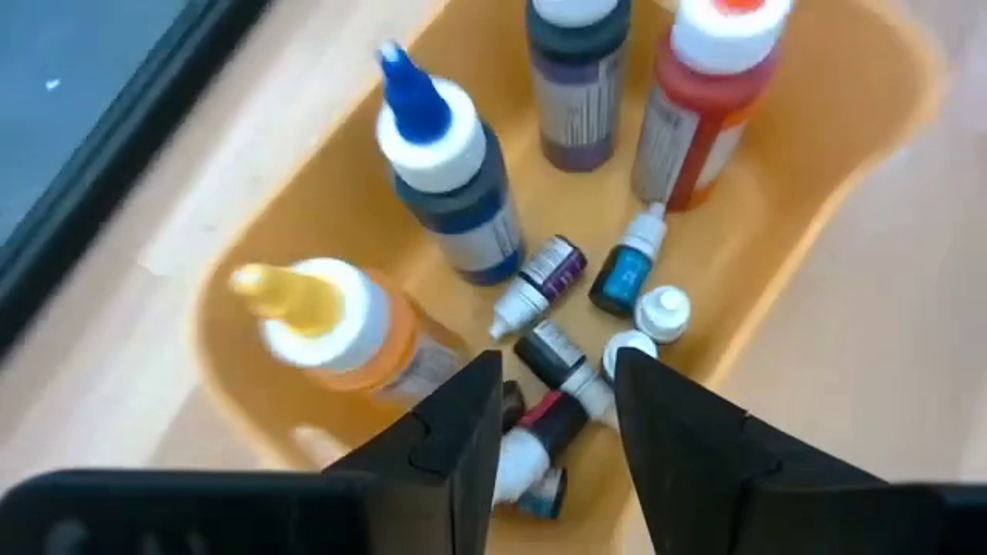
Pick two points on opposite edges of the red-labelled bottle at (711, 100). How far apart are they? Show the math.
Physical size: about 2.9 cm
Endpoints: (656, 86), (750, 110)
Size in pixels = sqrt((750 - 656)^2 + (110 - 86)^2) = 97 px
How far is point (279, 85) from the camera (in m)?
0.27
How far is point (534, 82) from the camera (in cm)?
18.3
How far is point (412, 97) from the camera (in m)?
0.12
